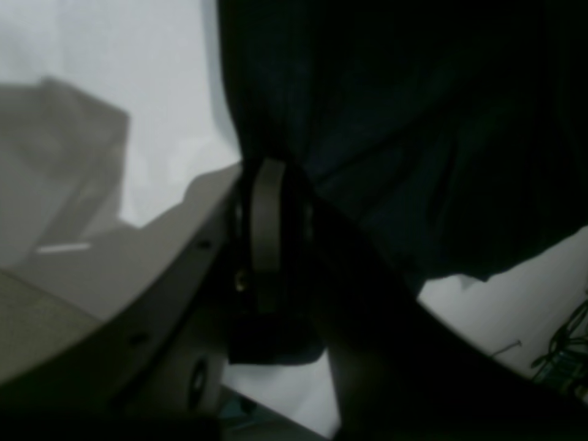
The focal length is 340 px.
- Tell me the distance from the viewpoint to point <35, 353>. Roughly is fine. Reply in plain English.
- The camera's distance to point <35, 353> comes out to 12 centimeters.
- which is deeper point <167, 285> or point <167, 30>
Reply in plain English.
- Depth comparison of point <167, 285> and point <167, 30>: the farther is point <167, 30>.
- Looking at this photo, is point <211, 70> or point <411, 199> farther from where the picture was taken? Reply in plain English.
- Seen from the camera, of point <211, 70> and point <411, 199> the further one is point <411, 199>.
